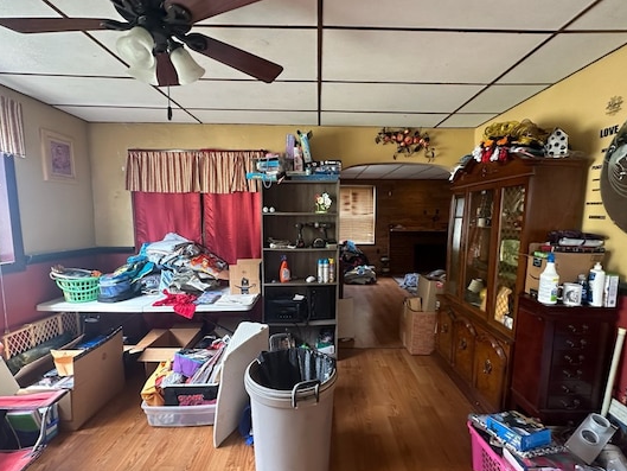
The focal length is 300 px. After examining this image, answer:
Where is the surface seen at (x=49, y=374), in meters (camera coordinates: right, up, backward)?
(-1.96, -1.04, -2.29)

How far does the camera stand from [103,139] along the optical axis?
3173 millimetres

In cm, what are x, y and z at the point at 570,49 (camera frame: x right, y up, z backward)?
(144, 103, -166)

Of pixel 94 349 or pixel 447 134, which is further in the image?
pixel 447 134

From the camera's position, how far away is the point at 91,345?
2.30m

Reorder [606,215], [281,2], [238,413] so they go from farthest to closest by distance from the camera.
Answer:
[238,413], [606,215], [281,2]

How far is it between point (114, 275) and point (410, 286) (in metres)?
4.88

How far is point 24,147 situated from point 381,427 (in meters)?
3.44

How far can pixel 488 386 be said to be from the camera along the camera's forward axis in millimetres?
2060

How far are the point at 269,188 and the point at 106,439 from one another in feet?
7.42

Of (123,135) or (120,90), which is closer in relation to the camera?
(120,90)

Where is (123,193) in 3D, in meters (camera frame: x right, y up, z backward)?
(-1.94, 0.42, -3.21)

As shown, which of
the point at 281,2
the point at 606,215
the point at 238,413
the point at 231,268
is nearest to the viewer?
the point at 281,2

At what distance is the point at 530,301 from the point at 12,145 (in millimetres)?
3747

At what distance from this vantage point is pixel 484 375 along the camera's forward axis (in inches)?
83.8

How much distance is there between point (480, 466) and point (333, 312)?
1618 millimetres

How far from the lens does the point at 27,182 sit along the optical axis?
2.54 m

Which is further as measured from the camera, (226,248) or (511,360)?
(226,248)

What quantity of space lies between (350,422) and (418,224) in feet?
19.7

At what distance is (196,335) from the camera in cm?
295

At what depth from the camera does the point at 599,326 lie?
5.21 ft

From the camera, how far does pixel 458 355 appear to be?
255 centimetres

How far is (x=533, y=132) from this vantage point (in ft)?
6.22
